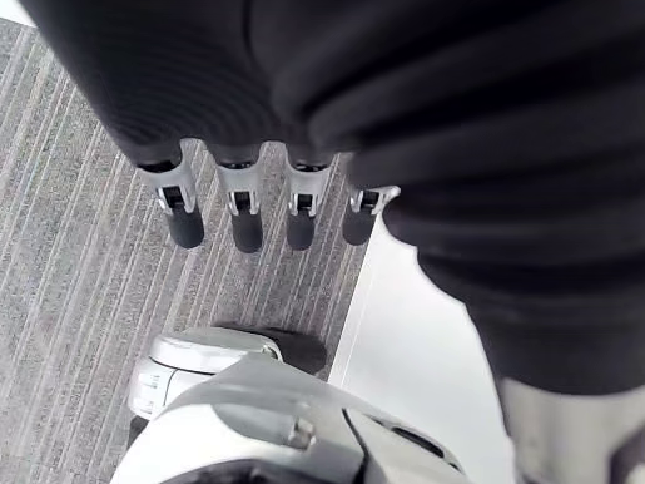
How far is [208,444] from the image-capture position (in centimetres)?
10.4

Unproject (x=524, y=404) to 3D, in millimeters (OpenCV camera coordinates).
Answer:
(40, 32, 76)

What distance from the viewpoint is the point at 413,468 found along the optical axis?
0.09 meters

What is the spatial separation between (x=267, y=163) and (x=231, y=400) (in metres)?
0.54

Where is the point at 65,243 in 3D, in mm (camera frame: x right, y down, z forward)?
(-389, 3, 567)

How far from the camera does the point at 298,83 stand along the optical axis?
0.07m

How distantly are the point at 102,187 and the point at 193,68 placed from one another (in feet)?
1.99

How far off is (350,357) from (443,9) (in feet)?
1.69

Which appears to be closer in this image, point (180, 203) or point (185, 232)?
point (180, 203)

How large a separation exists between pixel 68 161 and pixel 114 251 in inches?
6.13

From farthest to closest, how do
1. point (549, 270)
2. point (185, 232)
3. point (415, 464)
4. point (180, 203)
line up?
point (185, 232)
point (180, 203)
point (415, 464)
point (549, 270)

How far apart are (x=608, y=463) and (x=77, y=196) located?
671 mm

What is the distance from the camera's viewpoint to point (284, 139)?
94mm

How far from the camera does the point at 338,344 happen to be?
61.3 cm

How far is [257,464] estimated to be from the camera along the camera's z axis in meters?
0.09

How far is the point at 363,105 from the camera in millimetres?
64

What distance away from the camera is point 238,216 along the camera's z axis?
0.618 feet

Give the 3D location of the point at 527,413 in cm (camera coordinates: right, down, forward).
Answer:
(4.1, 3.4, 7.5)

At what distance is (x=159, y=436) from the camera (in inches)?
4.56

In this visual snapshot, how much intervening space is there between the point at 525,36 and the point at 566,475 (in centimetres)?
7.8

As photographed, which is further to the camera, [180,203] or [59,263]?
[59,263]

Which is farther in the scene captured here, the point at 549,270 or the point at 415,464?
the point at 415,464

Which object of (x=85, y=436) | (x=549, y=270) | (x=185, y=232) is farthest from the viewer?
(x=85, y=436)
